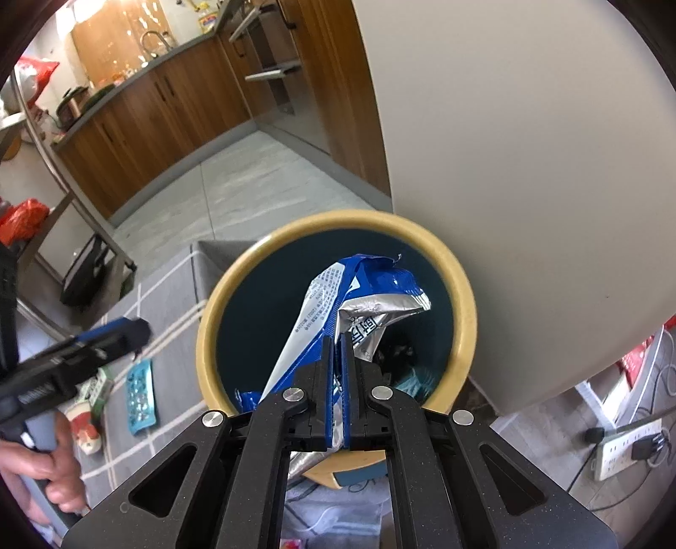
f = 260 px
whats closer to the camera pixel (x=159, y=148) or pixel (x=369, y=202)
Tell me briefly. Should be pixel (x=369, y=202).
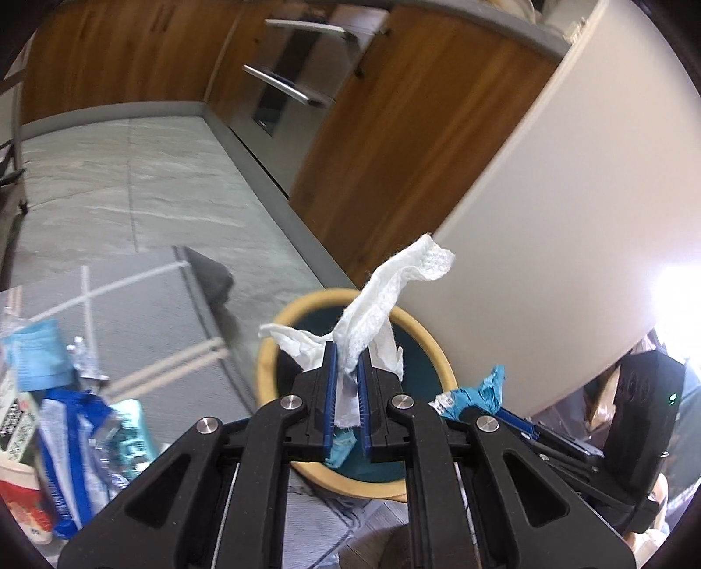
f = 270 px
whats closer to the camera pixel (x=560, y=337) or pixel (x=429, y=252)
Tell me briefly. Should be pixel (x=429, y=252).
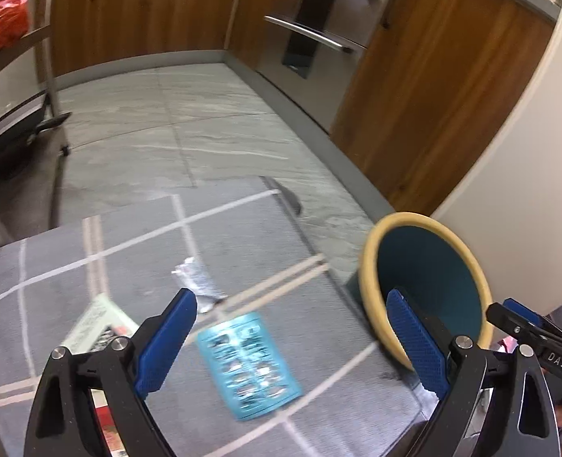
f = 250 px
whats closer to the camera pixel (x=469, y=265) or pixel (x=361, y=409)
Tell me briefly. Should be pixel (x=361, y=409).
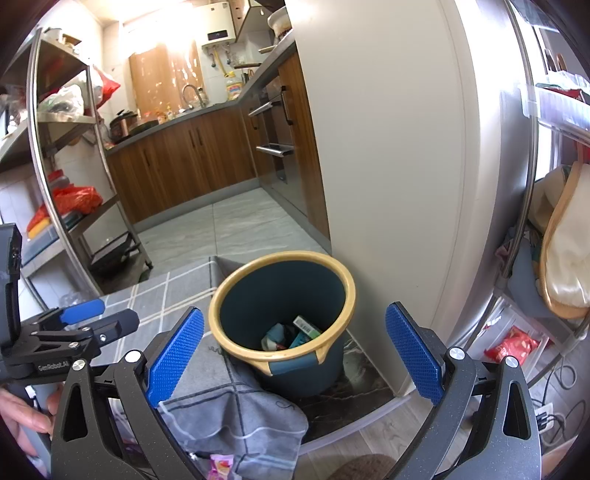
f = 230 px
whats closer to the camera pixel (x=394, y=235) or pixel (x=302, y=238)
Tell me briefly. Should be pixel (x=394, y=235).
